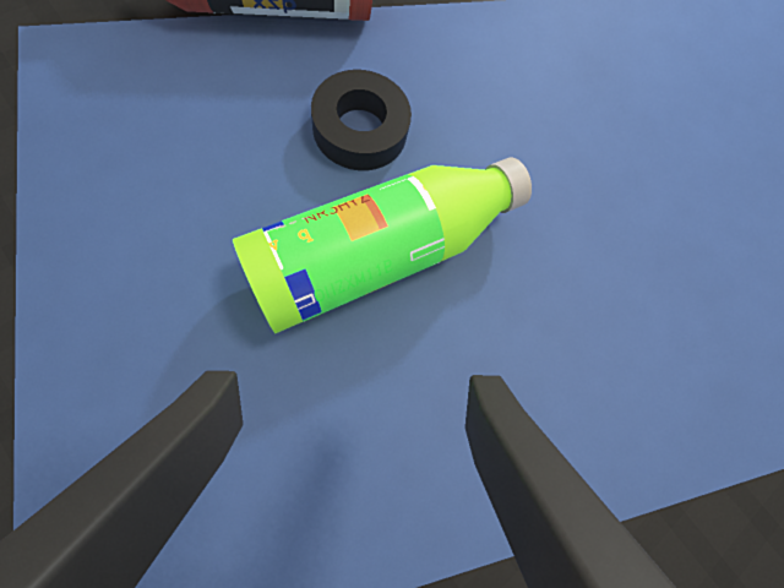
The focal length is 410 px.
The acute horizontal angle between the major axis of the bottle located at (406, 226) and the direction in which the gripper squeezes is 27°.
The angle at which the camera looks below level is 72°.
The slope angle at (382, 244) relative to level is 29°.
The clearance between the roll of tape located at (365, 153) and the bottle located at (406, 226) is 2.8 cm.
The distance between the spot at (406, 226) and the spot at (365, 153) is 7.4 cm.
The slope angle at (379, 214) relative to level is 2°.
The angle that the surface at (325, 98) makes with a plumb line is 90°.
